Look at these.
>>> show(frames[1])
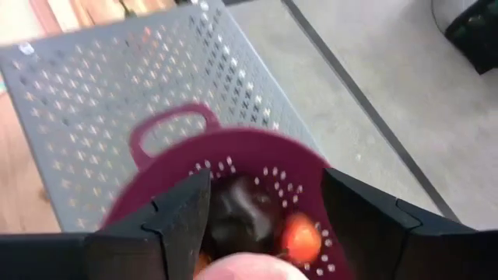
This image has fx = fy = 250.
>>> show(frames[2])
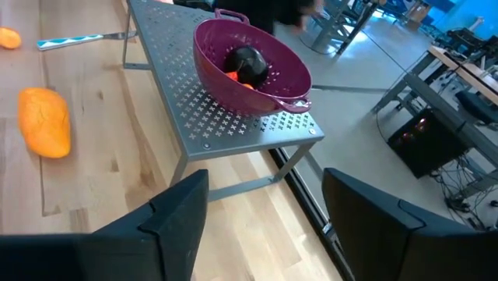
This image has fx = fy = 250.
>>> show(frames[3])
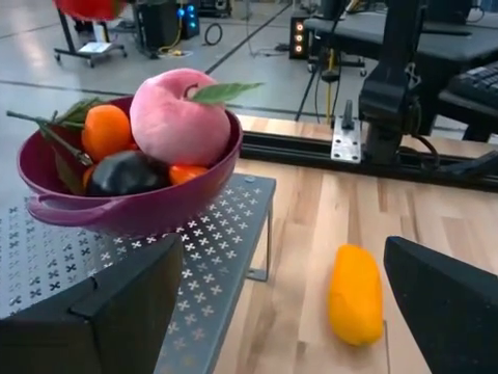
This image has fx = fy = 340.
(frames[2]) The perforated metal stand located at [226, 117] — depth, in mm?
Somewhere near 314mm.
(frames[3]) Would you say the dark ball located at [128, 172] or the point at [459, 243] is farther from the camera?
I'd go with the point at [459, 243].
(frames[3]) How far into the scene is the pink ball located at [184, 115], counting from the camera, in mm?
224mm from the camera.
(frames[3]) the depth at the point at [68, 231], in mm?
Around 261mm.
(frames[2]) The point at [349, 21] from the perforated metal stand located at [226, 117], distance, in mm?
That's roughly 3742mm.
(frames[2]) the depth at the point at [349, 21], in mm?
It's about 3415mm away.
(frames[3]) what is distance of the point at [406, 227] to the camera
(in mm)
Maybe 460mm.
